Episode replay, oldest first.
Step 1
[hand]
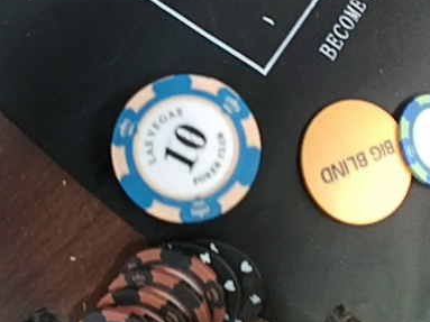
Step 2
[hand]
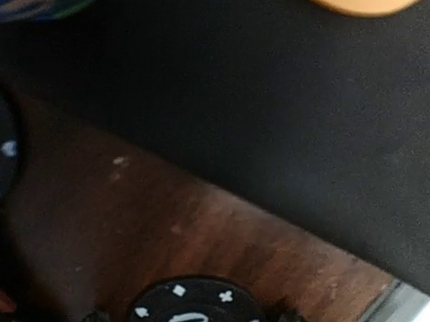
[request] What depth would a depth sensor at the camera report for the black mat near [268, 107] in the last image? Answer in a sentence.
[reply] The distance between the lens and the black mat near [268, 107] in the last image is 0.077 meters.
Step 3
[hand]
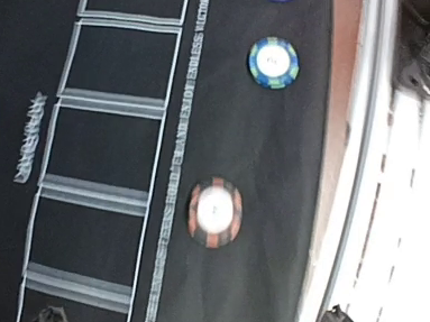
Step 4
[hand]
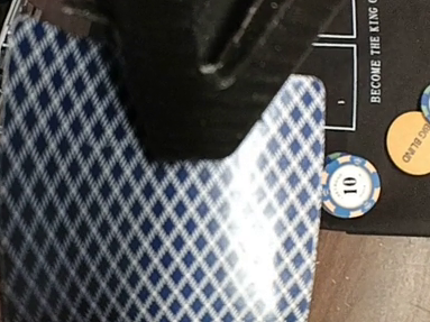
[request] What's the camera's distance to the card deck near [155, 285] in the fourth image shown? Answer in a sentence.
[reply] The estimated depth of the card deck near [155, 285] in the fourth image shown from the camera is 0.055 meters.
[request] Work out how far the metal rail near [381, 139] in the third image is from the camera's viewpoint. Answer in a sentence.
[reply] The depth of the metal rail near [381, 139] in the third image is 0.298 meters.
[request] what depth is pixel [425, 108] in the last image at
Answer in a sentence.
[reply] The distance from the camera to pixel [425, 108] in the last image is 0.257 meters.
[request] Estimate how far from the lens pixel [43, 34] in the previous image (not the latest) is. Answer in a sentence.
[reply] Pixel [43, 34] in the previous image (not the latest) sits 0.313 meters from the camera.
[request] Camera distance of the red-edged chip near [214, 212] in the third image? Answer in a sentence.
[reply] The red-edged chip near [214, 212] in the third image has a depth from the camera of 0.287 meters.
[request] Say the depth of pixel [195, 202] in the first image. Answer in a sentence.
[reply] Looking through the camera, pixel [195, 202] in the first image is about 0.097 meters away.
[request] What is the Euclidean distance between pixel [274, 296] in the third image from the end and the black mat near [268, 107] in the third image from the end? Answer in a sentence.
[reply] distance from pixel [274, 296] in the third image from the end to the black mat near [268, 107] in the third image from the end is roughly 0.051 meters
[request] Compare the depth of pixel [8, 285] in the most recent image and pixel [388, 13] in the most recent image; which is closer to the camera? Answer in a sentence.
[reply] Between pixel [8, 285] in the most recent image and pixel [388, 13] in the most recent image, the one closer to the camera is pixel [8, 285] in the most recent image.
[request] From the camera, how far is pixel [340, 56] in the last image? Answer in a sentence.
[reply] The z-distance from the camera to pixel [340, 56] in the last image is 0.283 meters.
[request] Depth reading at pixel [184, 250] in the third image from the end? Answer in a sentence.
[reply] Seen from the camera, pixel [184, 250] in the third image from the end lies at a depth of 0.090 meters.
